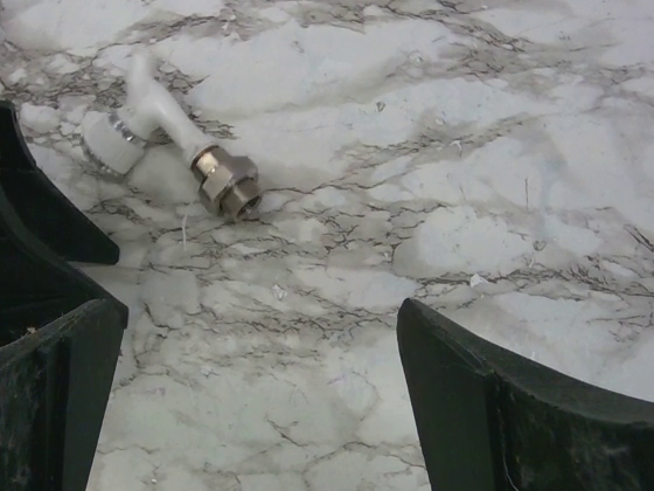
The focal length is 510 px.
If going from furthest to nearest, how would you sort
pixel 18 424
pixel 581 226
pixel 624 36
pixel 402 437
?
pixel 624 36
pixel 581 226
pixel 402 437
pixel 18 424

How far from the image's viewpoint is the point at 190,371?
0.319 meters

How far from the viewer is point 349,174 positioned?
13.56 inches

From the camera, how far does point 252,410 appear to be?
0.310 meters

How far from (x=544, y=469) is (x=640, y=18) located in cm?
38.1

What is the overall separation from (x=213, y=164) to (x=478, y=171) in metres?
0.170

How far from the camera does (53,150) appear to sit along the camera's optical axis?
1.216ft

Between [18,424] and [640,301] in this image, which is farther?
[640,301]

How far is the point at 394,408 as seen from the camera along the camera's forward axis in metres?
0.305

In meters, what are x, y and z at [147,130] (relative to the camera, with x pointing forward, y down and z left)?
(0.352, -0.083, 0.129)

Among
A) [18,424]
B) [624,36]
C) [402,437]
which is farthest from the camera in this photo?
[624,36]

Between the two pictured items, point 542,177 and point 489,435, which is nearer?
point 489,435

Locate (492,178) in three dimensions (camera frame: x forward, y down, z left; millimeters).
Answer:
(336, -43, -104)

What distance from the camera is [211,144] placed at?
32.5 centimetres

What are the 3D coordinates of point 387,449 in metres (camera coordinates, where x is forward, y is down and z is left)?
(0.299, 0.119, -0.034)

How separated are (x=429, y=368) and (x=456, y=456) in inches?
0.84

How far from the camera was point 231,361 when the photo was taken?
319mm

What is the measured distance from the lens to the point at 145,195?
1.160 feet

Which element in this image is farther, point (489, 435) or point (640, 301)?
point (640, 301)

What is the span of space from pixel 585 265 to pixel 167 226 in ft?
0.877

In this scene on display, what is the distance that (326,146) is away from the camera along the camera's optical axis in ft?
1.151

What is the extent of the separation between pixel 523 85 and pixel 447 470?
0.997 ft

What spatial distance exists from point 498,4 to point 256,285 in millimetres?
259
